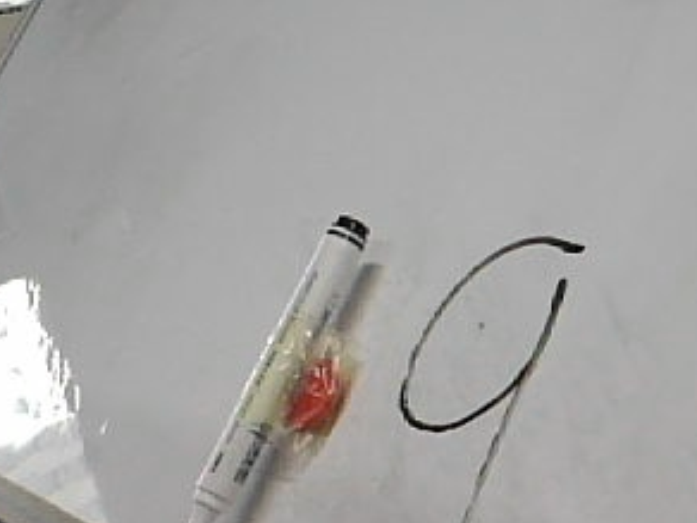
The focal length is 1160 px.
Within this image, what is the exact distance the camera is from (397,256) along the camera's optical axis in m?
0.448

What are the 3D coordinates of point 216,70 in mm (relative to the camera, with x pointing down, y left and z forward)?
(-105, 73, 653)

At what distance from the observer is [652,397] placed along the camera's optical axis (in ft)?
1.087

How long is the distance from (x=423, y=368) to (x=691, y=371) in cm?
10.2

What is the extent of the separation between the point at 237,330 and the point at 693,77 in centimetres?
21.3

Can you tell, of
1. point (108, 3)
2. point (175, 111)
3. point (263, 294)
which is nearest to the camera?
point (263, 294)

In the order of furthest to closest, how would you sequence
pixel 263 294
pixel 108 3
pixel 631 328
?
pixel 108 3
pixel 263 294
pixel 631 328

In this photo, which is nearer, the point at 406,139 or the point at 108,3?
the point at 406,139

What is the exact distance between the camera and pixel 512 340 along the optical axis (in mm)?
382

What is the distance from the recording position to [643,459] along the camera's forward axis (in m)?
0.321

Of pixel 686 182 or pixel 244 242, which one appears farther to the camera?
pixel 244 242

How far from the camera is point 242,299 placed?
510 millimetres

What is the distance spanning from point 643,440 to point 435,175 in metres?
0.164

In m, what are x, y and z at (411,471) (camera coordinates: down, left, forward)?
(0.069, -0.021, 0.378)

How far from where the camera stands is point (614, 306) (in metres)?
0.360

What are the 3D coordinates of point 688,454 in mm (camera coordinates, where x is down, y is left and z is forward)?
(52, -91, 313)

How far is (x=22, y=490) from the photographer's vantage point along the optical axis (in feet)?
1.851

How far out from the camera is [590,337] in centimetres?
36.0

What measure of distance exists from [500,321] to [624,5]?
0.128m

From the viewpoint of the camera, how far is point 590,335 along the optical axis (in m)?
0.360

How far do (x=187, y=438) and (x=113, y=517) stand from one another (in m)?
0.049

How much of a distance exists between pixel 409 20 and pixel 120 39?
0.325m

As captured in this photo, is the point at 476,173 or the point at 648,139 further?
the point at 476,173
